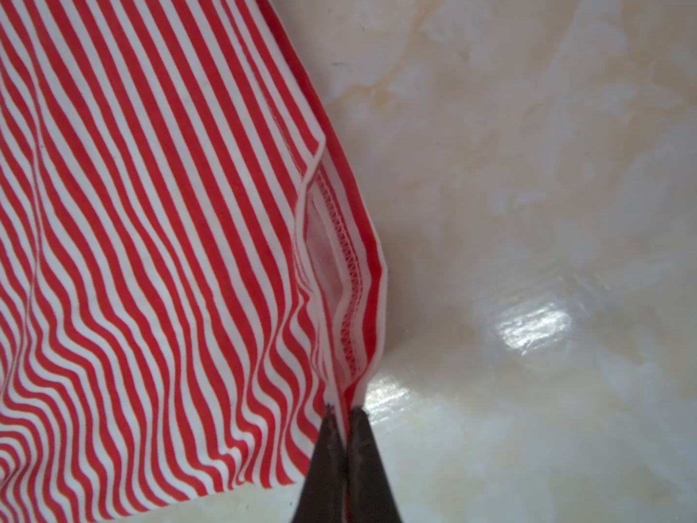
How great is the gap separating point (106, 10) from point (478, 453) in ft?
0.692

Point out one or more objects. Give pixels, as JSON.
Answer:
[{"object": "hem", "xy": [345, 278]}]

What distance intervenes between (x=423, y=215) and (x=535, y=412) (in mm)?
77

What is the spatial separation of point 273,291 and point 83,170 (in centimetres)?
9.3

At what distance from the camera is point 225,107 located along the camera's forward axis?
118mm

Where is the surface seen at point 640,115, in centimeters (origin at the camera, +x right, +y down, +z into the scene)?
(9.0, -4.2, 10.0)

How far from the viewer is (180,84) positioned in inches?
4.71

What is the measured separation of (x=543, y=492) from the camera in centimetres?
12.5

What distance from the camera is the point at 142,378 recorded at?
0.476ft

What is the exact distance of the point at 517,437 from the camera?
0.123m

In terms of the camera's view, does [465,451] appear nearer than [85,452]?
Yes

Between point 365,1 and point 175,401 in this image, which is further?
point 175,401

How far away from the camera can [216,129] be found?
4.72 inches

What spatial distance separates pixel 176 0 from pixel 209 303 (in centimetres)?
10.6

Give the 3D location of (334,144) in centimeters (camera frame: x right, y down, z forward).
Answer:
(-0.5, -4.0, 11.6)

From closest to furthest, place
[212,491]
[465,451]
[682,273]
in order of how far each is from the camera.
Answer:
[682,273]
[465,451]
[212,491]

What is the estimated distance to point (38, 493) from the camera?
0.165m

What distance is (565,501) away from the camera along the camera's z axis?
0.406ft
